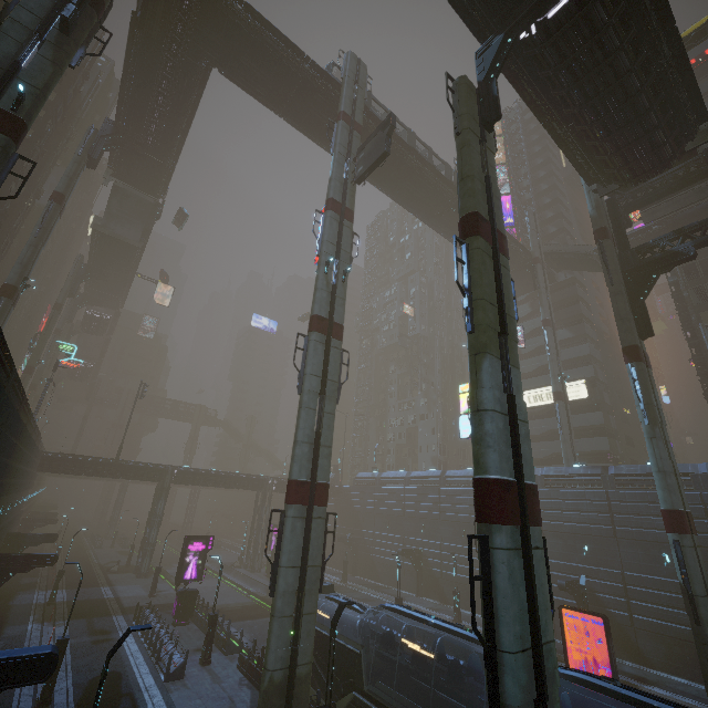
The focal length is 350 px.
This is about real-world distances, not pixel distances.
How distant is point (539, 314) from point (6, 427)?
5869 centimetres

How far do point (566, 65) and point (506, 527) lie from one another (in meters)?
20.0

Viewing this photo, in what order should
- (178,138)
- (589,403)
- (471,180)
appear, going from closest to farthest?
(471,180) < (178,138) < (589,403)

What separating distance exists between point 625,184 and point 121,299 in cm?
6806

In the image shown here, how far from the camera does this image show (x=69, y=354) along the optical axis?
38.2m

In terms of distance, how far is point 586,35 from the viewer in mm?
14734

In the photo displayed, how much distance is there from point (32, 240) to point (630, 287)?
4300cm

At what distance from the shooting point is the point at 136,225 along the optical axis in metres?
44.4

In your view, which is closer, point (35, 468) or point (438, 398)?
point (35, 468)

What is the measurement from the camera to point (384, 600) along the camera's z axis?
126 ft

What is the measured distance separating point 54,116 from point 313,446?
48469 millimetres

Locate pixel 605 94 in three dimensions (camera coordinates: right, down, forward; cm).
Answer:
(1187, -1224, 1670)

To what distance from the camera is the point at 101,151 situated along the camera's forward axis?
33.7 m

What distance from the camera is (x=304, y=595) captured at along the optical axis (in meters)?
15.7

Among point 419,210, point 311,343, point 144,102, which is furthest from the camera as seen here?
point 419,210

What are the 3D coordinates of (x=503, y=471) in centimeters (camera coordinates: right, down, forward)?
(395, 311, 934)

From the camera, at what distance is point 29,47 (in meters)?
14.6

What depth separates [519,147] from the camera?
65.3 m

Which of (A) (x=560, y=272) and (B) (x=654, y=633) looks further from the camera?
(A) (x=560, y=272)

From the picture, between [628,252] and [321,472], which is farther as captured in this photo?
[628,252]

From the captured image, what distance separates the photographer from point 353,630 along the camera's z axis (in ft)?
64.8

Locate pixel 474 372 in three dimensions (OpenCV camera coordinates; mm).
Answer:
(3592, 546, 10594)

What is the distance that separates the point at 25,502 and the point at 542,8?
65.8 m
